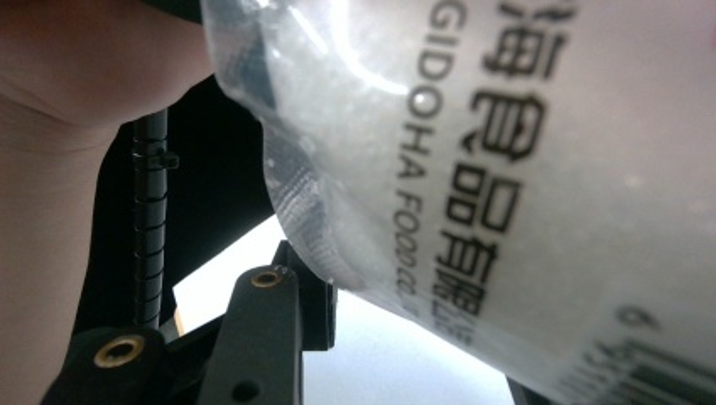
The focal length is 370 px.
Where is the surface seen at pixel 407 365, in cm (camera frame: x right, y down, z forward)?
(3.3, 10.7, 23.9)

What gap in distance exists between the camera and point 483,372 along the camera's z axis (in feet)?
0.71

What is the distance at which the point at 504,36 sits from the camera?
41mm

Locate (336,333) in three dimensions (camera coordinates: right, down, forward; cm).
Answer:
(-1.5, 9.9, 27.7)

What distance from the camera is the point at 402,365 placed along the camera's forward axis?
0.24 m

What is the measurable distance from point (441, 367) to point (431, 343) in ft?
0.06

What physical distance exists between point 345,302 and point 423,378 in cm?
8.9

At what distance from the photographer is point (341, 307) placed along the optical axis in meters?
0.29

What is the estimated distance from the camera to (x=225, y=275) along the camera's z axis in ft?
1.24

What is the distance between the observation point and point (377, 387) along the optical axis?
0.24 metres

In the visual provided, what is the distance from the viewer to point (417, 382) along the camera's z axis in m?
0.23

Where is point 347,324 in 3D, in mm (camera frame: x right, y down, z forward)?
(-8, 94, 280)

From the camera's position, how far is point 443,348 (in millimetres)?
237

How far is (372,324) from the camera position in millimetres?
271
